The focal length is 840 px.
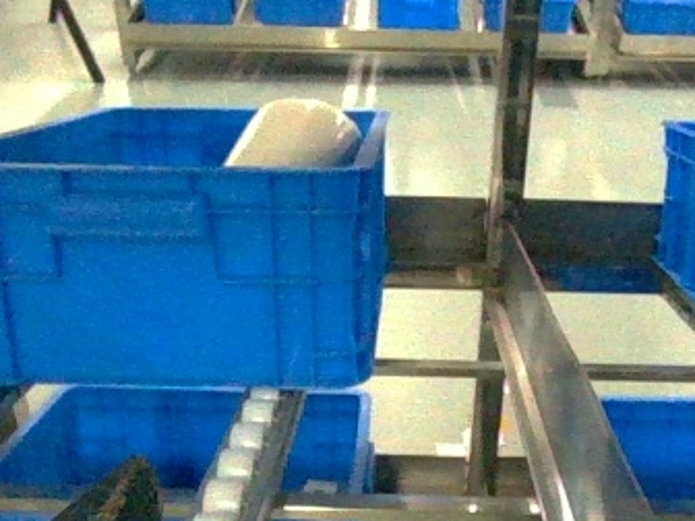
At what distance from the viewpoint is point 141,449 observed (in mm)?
1180

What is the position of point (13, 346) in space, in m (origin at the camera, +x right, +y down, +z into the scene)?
(-0.234, 0.062, 0.613)

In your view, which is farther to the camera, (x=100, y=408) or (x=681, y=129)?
(x=100, y=408)

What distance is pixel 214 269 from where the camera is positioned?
58.6 centimetres

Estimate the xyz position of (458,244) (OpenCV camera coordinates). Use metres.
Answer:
(0.133, -0.018, 0.996)

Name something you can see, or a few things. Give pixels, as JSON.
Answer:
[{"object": "steel shelf", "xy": [576, 466]}]

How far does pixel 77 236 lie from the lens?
58.5 centimetres

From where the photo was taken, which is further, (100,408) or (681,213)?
(100,408)

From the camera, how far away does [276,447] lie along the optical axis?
564 millimetres

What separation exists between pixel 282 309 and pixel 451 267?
16.89 inches

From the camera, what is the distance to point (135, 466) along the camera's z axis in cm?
9.7

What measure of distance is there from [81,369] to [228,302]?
0.393 ft

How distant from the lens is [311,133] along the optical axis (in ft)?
2.842

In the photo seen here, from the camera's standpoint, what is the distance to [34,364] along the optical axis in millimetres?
616

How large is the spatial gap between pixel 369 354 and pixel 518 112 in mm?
408

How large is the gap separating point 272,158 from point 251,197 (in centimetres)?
28.2

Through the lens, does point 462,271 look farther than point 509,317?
Yes

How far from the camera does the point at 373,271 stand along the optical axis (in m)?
0.694
